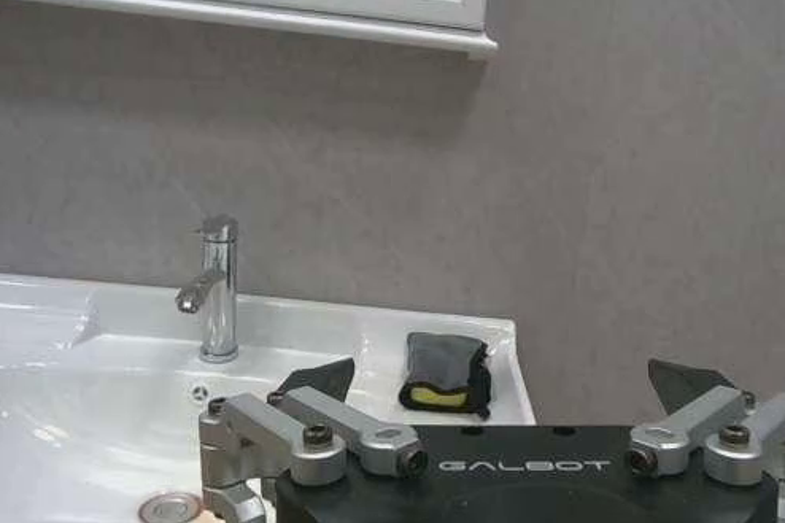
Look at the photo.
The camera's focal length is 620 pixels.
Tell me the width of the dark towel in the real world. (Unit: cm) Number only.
10.5
